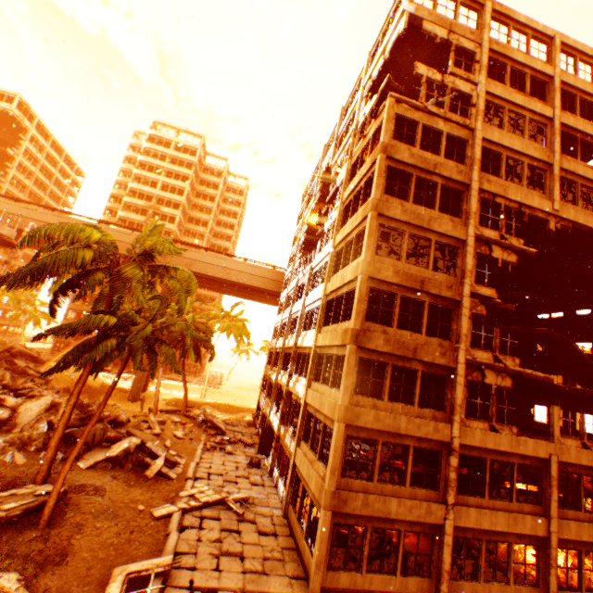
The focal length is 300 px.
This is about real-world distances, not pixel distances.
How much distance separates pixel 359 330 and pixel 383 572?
8.86 meters

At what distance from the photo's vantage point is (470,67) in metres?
18.2

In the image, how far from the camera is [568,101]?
19.0m

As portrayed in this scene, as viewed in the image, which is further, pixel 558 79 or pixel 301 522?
pixel 558 79

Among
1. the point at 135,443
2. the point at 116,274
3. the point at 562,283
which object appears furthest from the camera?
the point at 562,283

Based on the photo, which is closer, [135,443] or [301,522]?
[301,522]

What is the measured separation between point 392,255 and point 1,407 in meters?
25.4

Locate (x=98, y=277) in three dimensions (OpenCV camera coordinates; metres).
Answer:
(-7.97, -0.77, 11.95)

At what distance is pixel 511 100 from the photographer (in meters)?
16.4

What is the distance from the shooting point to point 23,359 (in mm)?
30312

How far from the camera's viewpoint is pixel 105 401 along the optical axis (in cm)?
1185

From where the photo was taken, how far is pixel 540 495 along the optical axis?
1280 cm

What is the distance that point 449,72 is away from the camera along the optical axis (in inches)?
625

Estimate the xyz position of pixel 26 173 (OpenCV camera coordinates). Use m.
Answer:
(-52.29, -23.77, 57.41)

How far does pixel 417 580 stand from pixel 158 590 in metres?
9.07

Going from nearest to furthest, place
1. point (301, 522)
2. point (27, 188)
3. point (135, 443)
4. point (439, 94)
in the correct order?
1. point (301, 522)
2. point (135, 443)
3. point (439, 94)
4. point (27, 188)

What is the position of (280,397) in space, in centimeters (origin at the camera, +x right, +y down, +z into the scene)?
(-139, 864, 2547)

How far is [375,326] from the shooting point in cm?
1245

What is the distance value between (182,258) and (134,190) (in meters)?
27.9

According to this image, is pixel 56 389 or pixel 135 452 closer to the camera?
pixel 135 452

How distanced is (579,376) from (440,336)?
28.1ft

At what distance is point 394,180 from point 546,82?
457 inches

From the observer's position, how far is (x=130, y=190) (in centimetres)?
5572
